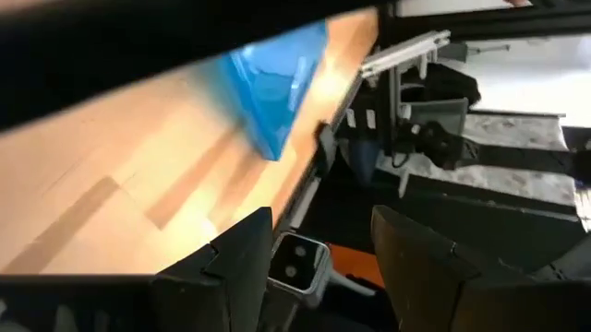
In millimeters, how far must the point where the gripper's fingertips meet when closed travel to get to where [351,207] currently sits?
2100

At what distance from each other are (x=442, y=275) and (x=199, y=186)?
0.471 ft

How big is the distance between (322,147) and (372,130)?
33.6cm

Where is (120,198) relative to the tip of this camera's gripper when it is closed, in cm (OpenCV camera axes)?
(-8.9, -0.6, 2.3)

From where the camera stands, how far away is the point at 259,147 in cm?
22.6

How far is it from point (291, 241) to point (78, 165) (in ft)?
0.54

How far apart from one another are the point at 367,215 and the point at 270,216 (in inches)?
81.29

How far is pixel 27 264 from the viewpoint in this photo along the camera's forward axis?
10.5 centimetres

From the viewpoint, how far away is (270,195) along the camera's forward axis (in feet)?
0.81

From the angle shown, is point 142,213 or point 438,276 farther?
point 142,213

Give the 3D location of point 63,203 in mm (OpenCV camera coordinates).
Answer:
(-89, 13, 112)

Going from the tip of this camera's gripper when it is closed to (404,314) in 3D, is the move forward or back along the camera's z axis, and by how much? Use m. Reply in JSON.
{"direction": "back", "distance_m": 0.028}

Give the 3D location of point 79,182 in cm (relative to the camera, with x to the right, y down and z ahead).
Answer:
(-8.6, 0.5, 11.7)

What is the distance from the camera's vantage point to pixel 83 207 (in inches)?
4.69

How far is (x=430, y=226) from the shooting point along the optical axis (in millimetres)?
1984

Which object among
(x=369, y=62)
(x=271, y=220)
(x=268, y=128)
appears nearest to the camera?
(x=271, y=220)

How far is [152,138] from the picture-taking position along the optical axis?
144 millimetres

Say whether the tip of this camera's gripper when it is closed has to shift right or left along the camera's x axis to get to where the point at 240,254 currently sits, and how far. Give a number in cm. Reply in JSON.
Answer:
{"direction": "left", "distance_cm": 2.3}

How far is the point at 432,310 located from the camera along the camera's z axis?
6.8cm

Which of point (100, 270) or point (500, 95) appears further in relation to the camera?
point (500, 95)

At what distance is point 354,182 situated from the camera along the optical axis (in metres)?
2.29

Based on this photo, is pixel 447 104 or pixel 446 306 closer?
pixel 446 306

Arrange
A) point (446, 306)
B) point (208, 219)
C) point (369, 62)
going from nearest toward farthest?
point (446, 306), point (208, 219), point (369, 62)

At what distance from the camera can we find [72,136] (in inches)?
4.43

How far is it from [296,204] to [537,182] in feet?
7.70

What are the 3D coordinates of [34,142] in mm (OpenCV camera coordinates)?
(-91, -9, 102)

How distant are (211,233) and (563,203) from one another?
7.863ft
